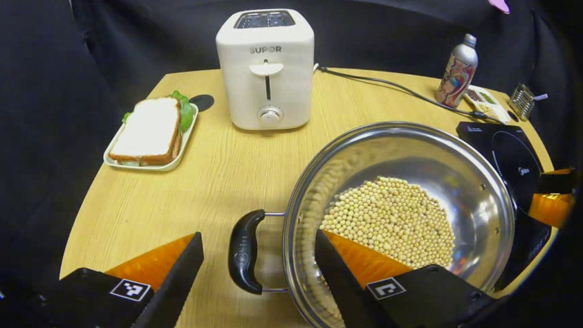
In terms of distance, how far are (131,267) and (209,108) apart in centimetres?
31.0

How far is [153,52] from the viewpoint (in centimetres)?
42.0

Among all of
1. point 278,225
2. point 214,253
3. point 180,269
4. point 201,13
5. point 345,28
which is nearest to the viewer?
point 180,269

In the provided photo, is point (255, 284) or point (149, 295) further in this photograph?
point (255, 284)

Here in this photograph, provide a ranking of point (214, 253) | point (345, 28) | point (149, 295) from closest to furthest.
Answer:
point (149, 295) → point (214, 253) → point (345, 28)

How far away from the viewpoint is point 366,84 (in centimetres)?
40.9

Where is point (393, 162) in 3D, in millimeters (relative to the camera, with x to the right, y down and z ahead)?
(118, 0, 237)

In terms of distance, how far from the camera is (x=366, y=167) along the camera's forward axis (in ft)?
0.778

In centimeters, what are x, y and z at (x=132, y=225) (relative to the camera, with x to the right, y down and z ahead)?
(-17.6, 8.5, 19.6)

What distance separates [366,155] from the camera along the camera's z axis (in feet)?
0.737

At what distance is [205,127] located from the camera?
1.006 feet

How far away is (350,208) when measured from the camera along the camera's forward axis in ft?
0.760

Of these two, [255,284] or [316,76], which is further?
[316,76]

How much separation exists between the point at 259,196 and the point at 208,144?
11.3 centimetres

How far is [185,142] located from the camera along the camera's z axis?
0.257 m

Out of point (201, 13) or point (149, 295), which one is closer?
point (149, 295)

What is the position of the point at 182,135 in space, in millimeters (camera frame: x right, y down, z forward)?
(-149, -42, 275)

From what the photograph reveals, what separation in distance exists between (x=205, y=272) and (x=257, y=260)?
0.052 m

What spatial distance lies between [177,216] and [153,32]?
0.507 metres

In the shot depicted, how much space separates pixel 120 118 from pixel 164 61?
23.0cm

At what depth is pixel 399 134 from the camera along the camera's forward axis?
0.692ft

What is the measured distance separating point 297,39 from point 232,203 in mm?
215

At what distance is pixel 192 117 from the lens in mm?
298
